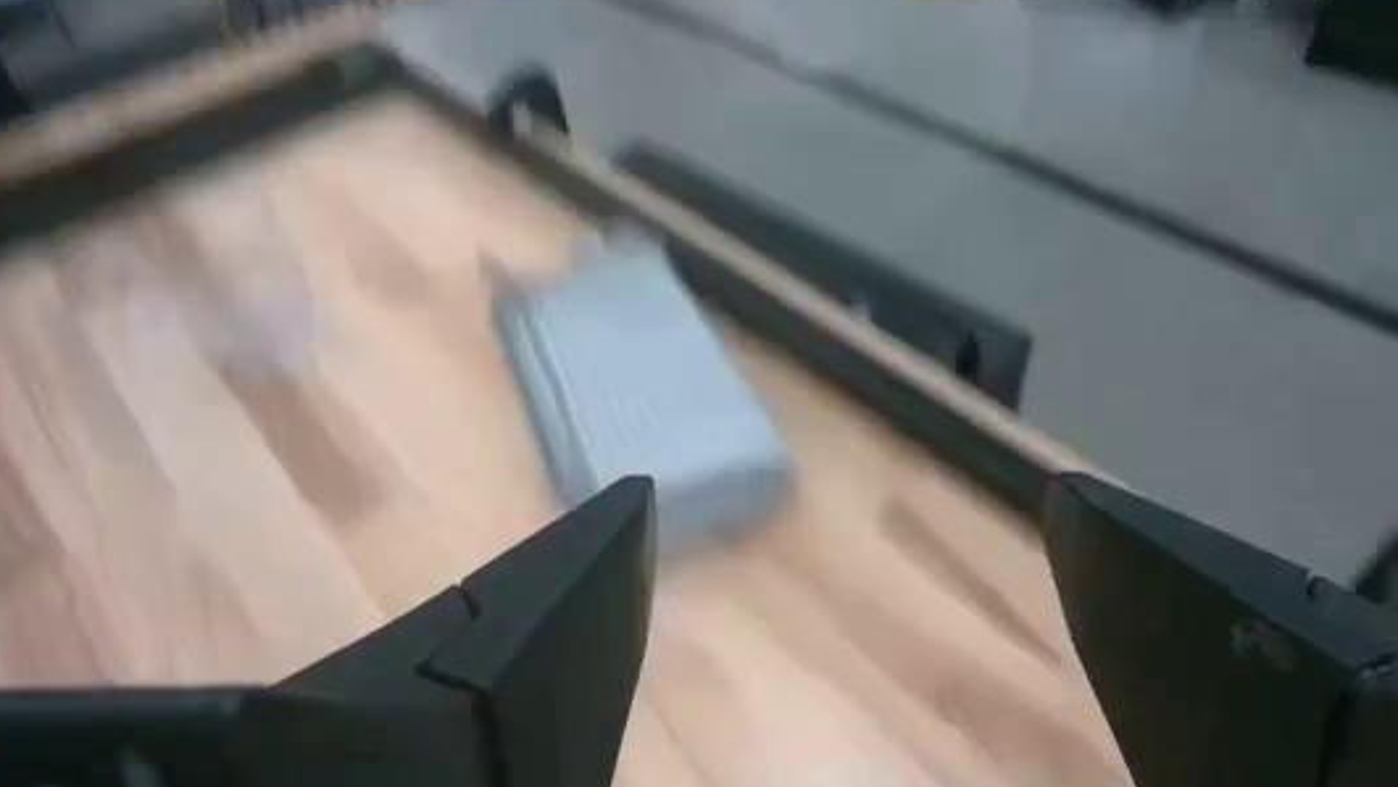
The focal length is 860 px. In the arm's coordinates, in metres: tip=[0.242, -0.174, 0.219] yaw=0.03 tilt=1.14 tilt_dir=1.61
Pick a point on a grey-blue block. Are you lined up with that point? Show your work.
Grey-blue block: at (638, 393)
Where the gripper would land, going straight down: below the picture
Gap right in the picture ≈ -0.079 m
Gap up in the picture ≈ 0.221 m
Picture right, in the arm's axes = (cos(yaw), sin(yaw)) = (cos(0.03), sin(0.03)) = (1.000, 0.030)
Picture up, in the arm's axes = (-sin(yaw), cos(yaw)) = (-0.030, 1.000)
Move = gap right · picture right + gap up · picture up = -0.079 · (1.000, 0.030) + 0.221 · (-0.030, 1.000) = (-0.086, 0.219) m
New position = tip + move = (0.242, -0.174) + (-0.086, 0.219) = (0.156, 0.045) m
Distance to move = √((-0.086)² + 0.219²) = 0.235 m
Lined up (within 0.02 m)? 0.235 ≥ 0.02, so no
